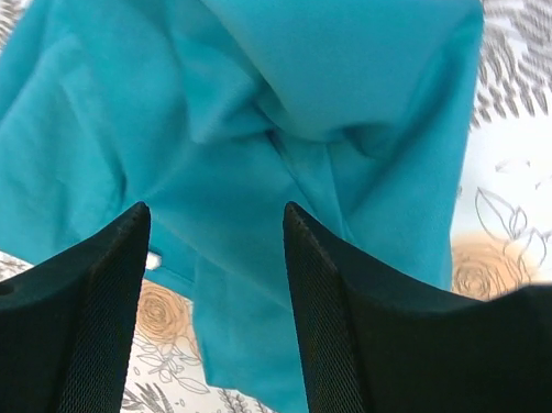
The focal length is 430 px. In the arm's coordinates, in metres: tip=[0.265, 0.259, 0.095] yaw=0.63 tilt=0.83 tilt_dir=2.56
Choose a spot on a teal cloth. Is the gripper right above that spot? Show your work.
Teal cloth: pixel (224, 56)
Where the gripper would land: (255, 187)
Error right in the image ≈ 0.002 m
Error up in the image ≈ 0.053 m
Image right, in the arm's axes = (cos(yaw), sin(yaw)) = (cos(0.63), sin(0.63)) = (0.808, 0.589)
Image up, in the arm's axes = (-sin(yaw), cos(yaw)) = (-0.589, 0.808)
Move = error right × image right + error up × image up = 0.002 × (0.808, 0.589) + 0.053 × (-0.589, 0.808) = (-0.030, 0.044) m
Target = tip + move = (0.265, 0.259) + (-0.030, 0.044) = (0.235, 0.303) m
Length of the move = √((-0.030)² + 0.044²) = 0.053 m
Lined up (within 0.02 m)? 0.053 ≥ 0.02, so no
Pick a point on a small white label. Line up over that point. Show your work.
Small white label: pixel (156, 259)
Where the gripper would land: (255, 187)
Error right in the image ≈ -0.065 m
Error up in the image ≈ -0.049 m
Image right, in the arm's axes = (cos(yaw), sin(yaw)) = (cos(0.63), sin(0.63)) = (0.808, 0.589)
Image up, in the arm's axes = (-sin(yaw), cos(yaw)) = (-0.589, 0.808)
Move = error right × image right + error up × image up = -0.065 × (0.808, 0.589) + (-0.049) × (-0.589, 0.808) = (-0.024, -0.078) m
Target = tip + move = (0.265, 0.259) + (-0.024, -0.078) = (0.241, 0.181) m
Length of the move = √((-0.024)² + (-0.078)²) = 0.082 m
Already lined up (within 0.02 m)? 0.082 ≥ 0.02, so no
